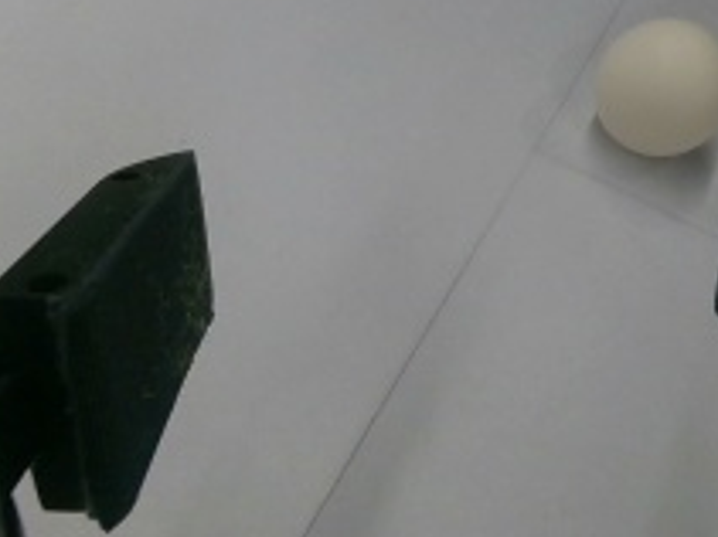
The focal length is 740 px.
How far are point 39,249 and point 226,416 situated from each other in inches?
4.05

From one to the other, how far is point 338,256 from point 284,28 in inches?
3.69

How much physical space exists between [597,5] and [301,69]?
0.379ft

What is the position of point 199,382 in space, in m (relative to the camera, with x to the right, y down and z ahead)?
(-0.038, 0.028, 0.183)

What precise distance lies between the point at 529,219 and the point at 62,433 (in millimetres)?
159

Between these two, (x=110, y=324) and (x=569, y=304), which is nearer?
(x=110, y=324)

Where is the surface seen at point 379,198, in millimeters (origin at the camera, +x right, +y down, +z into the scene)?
(6, -20, 215)

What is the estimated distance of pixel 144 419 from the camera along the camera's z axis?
0.090 metres

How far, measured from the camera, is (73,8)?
0.252 m

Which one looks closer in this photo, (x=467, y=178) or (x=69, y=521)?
(x=69, y=521)

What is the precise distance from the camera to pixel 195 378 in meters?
0.184

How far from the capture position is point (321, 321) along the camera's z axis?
0.193 metres

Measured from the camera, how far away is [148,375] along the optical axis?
91 mm

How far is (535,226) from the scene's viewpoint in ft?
0.694

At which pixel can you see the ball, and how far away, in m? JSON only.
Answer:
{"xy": [665, 90], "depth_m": 0.198}

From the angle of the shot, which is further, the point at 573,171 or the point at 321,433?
the point at 573,171

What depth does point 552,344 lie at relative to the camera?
0.627 ft

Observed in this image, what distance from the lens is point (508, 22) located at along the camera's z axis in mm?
259
